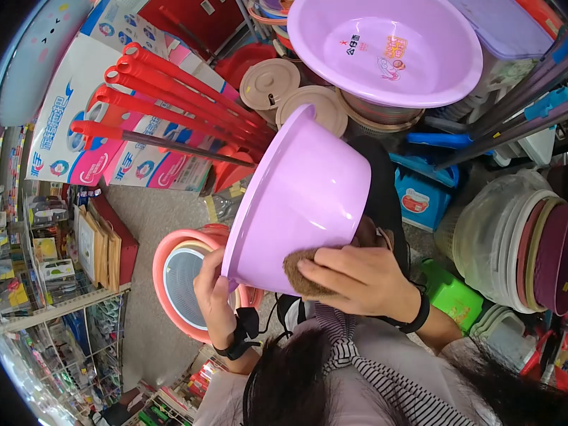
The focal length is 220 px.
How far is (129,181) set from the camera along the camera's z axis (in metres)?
0.57

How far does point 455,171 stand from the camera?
1.972 ft

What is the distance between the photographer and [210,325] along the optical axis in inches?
9.38

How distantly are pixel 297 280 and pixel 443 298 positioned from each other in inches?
23.98

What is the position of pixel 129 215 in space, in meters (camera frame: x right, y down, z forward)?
(-0.980, 0.017, 1.127)

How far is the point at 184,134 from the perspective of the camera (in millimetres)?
622

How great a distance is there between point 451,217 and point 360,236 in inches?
22.69

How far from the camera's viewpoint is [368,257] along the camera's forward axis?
0.19m

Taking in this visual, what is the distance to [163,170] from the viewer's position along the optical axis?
0.68 metres

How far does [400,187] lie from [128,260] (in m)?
1.46

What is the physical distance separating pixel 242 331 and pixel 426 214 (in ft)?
2.50

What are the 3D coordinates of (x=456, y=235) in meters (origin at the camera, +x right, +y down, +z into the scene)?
(0.479, 0.064, 0.466)

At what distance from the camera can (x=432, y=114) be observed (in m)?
0.51

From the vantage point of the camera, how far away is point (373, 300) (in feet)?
0.60

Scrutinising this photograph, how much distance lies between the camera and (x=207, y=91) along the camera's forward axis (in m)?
0.38

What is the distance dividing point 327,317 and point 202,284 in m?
0.20

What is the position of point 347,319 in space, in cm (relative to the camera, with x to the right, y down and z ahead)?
(10.0, 17.2, 30.8)
